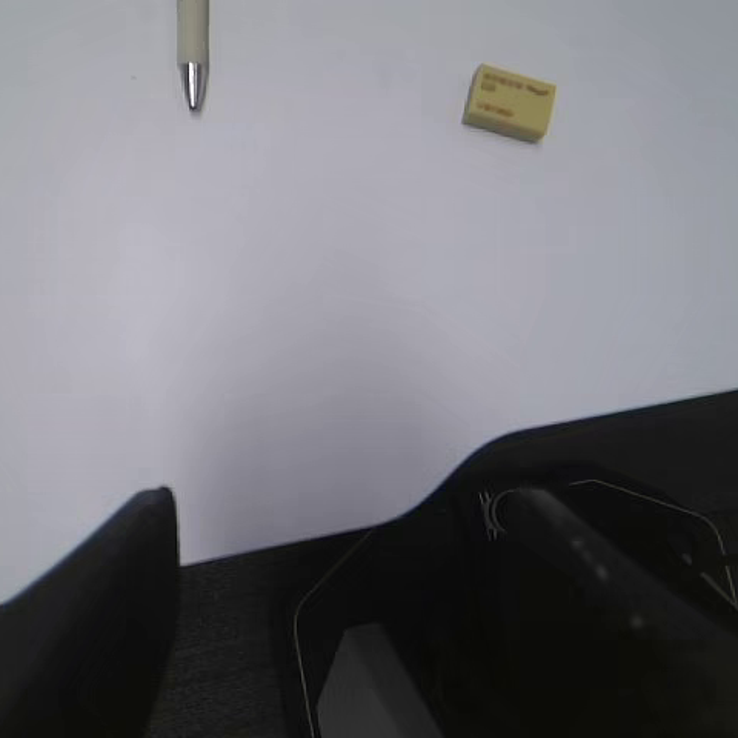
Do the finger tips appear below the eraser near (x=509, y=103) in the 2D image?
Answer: Yep.
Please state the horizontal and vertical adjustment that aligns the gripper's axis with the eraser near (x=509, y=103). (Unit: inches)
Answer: Right: 2.7in, up: 2.1in.
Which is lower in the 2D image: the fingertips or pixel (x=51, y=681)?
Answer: Pixel (x=51, y=681).
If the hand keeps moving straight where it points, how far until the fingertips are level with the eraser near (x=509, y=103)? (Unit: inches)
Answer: 8.3in.
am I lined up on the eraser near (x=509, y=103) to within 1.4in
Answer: Nope.
